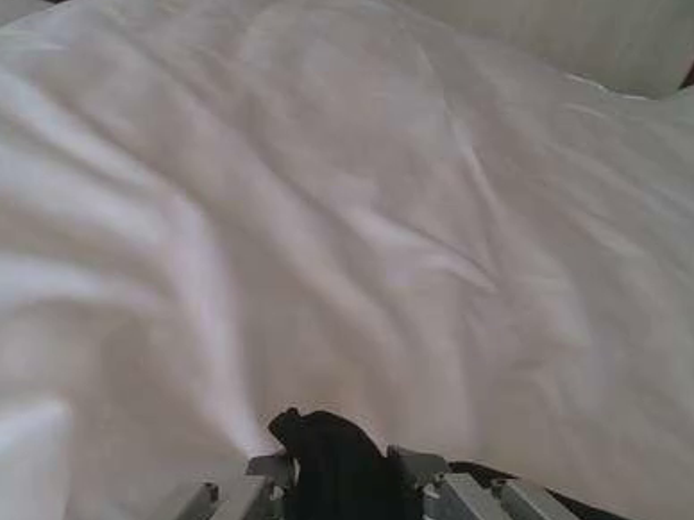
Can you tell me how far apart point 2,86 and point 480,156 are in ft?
1.21

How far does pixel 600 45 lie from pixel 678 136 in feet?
8.54

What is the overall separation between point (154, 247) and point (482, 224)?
9.18 inches

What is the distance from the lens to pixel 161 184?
352mm

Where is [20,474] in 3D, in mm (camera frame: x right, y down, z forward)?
(-88, 58, 182)

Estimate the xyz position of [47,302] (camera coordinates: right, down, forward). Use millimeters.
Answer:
(-113, 16, 259)

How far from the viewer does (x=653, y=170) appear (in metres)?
0.80

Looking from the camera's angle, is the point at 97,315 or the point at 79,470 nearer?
the point at 79,470

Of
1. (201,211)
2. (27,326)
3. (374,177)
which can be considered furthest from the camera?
(374,177)

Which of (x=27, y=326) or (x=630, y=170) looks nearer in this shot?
(x=27, y=326)

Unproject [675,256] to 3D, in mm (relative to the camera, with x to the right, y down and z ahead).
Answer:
(254, -2, 564)

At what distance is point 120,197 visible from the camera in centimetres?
33.7

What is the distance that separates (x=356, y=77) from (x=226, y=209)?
0.40 metres

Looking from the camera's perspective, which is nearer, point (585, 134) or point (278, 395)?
point (278, 395)

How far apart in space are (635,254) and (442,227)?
0.18 meters

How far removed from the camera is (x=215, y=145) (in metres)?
0.43

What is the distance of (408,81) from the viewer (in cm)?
76.3

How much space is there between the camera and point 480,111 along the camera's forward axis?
770 millimetres

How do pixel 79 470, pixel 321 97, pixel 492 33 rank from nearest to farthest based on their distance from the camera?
1. pixel 79 470
2. pixel 321 97
3. pixel 492 33

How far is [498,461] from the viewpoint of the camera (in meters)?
0.27

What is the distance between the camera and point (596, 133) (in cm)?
86.8

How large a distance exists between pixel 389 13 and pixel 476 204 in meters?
0.78

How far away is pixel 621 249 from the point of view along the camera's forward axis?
21.04 inches
